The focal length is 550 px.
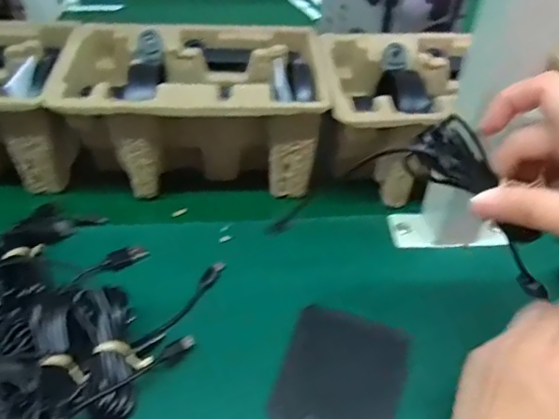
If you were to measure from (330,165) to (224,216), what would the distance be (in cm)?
11.7

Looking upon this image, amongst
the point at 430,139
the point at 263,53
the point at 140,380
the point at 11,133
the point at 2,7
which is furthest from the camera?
the point at 2,7

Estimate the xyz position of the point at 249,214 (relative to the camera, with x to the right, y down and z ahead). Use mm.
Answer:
(-27, 5, 489)

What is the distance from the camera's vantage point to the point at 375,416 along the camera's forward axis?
361 mm

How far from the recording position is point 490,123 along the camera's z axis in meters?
0.296

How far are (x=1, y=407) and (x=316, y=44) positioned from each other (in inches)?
14.96

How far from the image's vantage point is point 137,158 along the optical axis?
0.470 meters

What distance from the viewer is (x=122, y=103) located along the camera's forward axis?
0.431 m

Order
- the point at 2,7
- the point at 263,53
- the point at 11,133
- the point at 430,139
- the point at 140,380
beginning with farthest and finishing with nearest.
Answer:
the point at 2,7
the point at 263,53
the point at 11,133
the point at 140,380
the point at 430,139

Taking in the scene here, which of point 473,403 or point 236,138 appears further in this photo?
point 236,138

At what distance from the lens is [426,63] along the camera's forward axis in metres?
0.502

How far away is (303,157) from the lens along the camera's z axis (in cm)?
47.8

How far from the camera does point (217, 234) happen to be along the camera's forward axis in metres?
0.469

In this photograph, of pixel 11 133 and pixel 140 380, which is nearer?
pixel 140 380

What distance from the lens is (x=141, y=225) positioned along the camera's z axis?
0.478 meters

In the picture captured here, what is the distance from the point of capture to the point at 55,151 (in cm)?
48.3

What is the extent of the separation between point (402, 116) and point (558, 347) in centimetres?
20.8

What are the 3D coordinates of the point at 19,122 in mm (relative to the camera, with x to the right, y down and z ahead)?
(-211, -70, 444)

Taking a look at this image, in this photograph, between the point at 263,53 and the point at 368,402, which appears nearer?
the point at 368,402

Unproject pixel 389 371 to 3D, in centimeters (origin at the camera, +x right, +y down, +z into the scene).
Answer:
(7.7, 11.4, 38.3)

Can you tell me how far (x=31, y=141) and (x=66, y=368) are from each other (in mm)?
209

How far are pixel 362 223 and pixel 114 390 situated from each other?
0.826 ft

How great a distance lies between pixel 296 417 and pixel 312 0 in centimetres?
65.8
